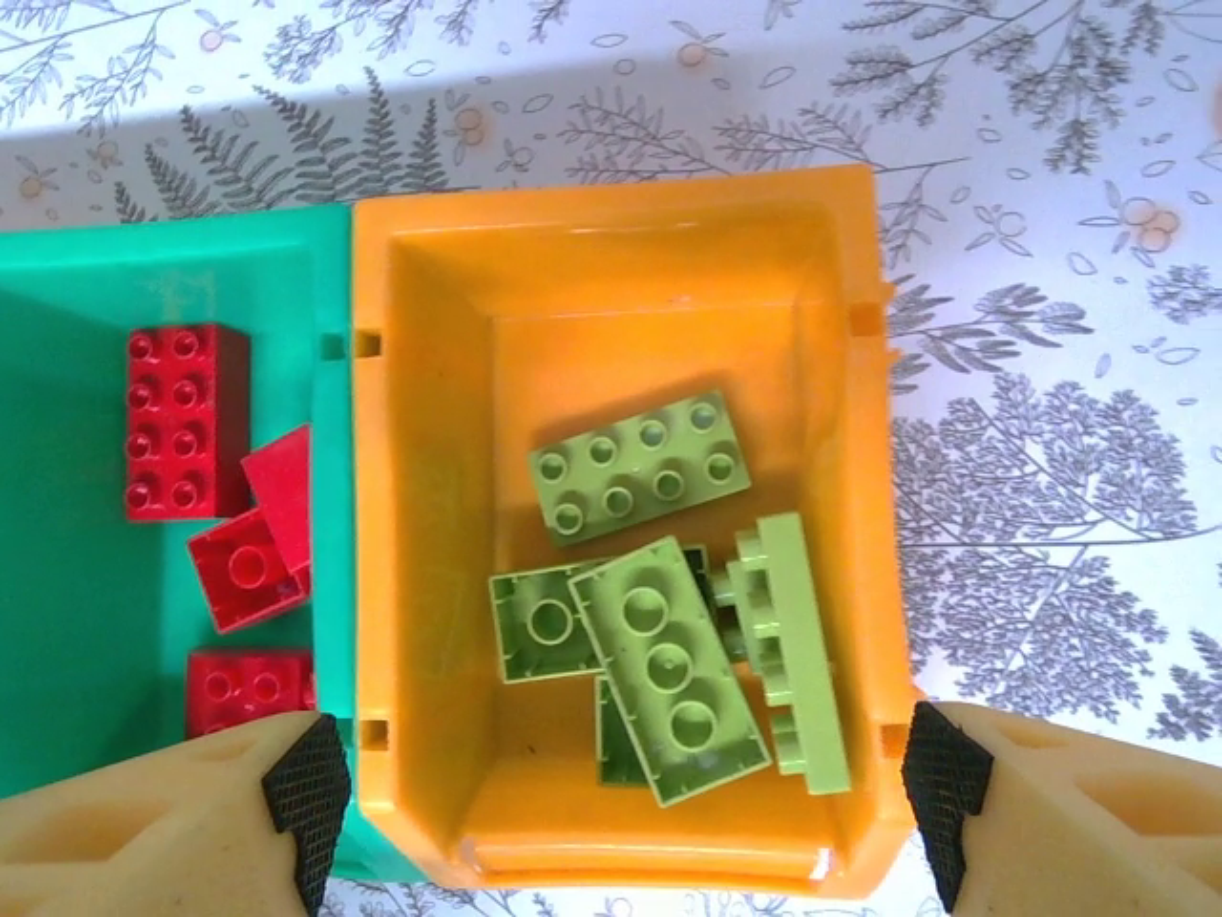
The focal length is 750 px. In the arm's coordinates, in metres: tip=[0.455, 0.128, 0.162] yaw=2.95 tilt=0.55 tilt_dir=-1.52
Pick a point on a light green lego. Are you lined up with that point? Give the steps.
Light green lego: at (669, 459)
Going straight down, the gripper lands at: (681, 628)
Gap right in the image ≈ -0.003 m
Gap up in the image ≈ 0.047 m
Image right, in the arm's axes = (cos(yaw), sin(yaw)) = (cos(2.95), sin(2.95)) = (-0.982, 0.190)
Image up, in the arm's axes = (-sin(yaw), cos(yaw)) = (-0.190, -0.982)
Move = gap right · image right + gap up · image up = -0.003 · (-0.982, 0.190) + 0.047 · (-0.190, -0.982) = (-0.006, -0.047) m
Target = tip + move = (0.455, 0.128) + (-0.006, -0.047) = (0.449, 0.081) m
Length of the move = √((-0.006)² + (-0.047)²) = 0.047 m
Lined up (within 0.02 m)? 0.047 ≥ 0.02, so no
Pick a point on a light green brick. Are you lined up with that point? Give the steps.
Light green brick: at (770, 583)
Going straight down, the gripper lands at: (681, 628)
Gap right in the image ≈ 0.023 m
Gap up in the image ≈ 0.014 m
Image right, in the arm's axes = (cos(yaw), sin(yaw)) = (cos(2.95), sin(2.95)) = (-0.982, 0.190)
Image up, in the arm's axes = (-sin(yaw), cos(yaw)) = (-0.190, -0.982)
Move = gap right · image right + gap up · image up = 0.023 · (-0.982, 0.190) + 0.014 · (-0.190, -0.982) = (-0.025, -0.009) m
Target = tip + move = (0.455, 0.128) + (-0.025, -0.009) = (0.430, 0.119) m
Length of the move = √((-0.025)² + (-0.009)²) = 0.027 m
Lined up (within 0.02 m)? 0.027 ≥ 0.02, so no
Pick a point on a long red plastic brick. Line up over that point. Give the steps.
Long red plastic brick: at (188, 371)
Going straight down, the gripper lands at: (681, 628)
Gap right in the image ≈ -0.159 m
Gap up in the image ≈ 0.080 m
Image right, in the arm's axes = (cos(yaw), sin(yaw)) = (cos(2.95), sin(2.95)) = (-0.982, 0.190)
Image up, in the arm's axes = (-sin(yaw), cos(yaw)) = (-0.190, -0.982)
Move = gap right · image right + gap up · image up = -0.159 · (-0.982, 0.190) + 0.080 · (-0.190, -0.982) = (0.141, -0.109) m
Target = tip + move = (0.455, 0.128) + (0.141, -0.109) = (0.596, 0.019) m
Length of the move = √(0.141² + (-0.109)²) = 0.178 m
Already lined up (within 0.02 m)? 0.178 ≥ 0.02, so no
